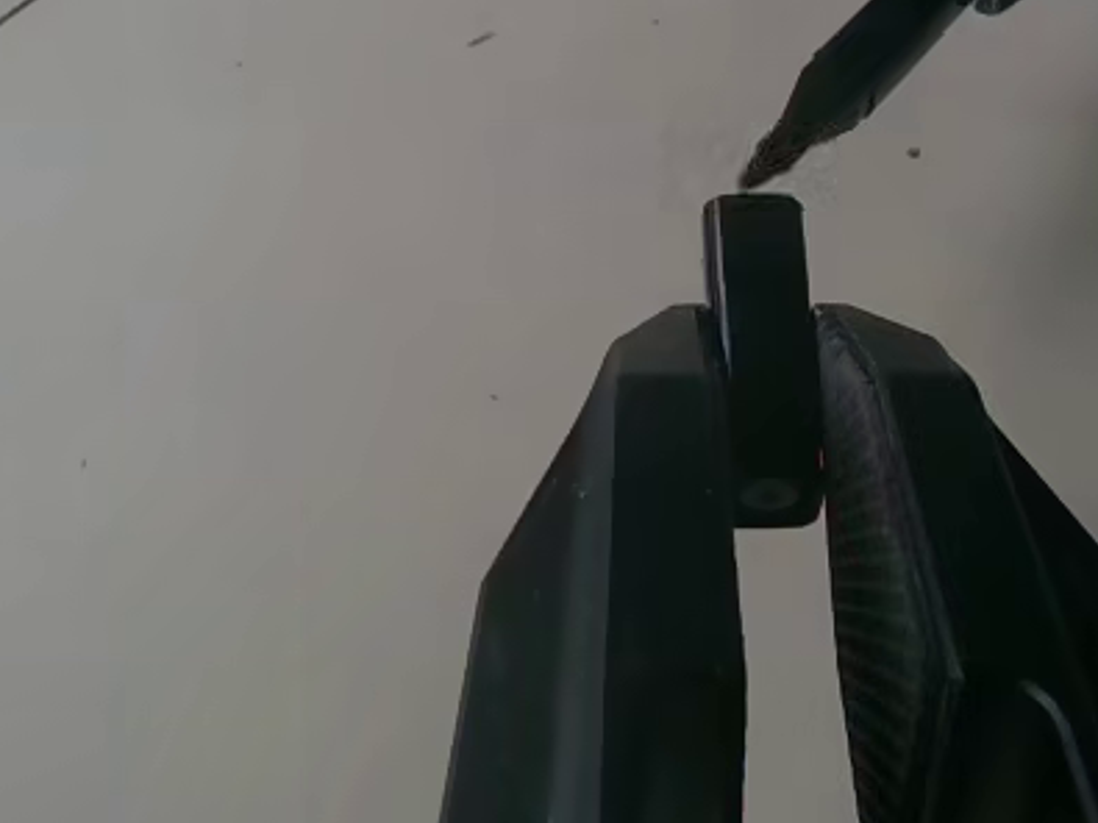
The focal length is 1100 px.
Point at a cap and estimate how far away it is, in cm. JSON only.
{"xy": [763, 321], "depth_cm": 9.6}
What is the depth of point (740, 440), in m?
0.09
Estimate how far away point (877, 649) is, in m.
0.07
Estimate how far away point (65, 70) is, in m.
0.21
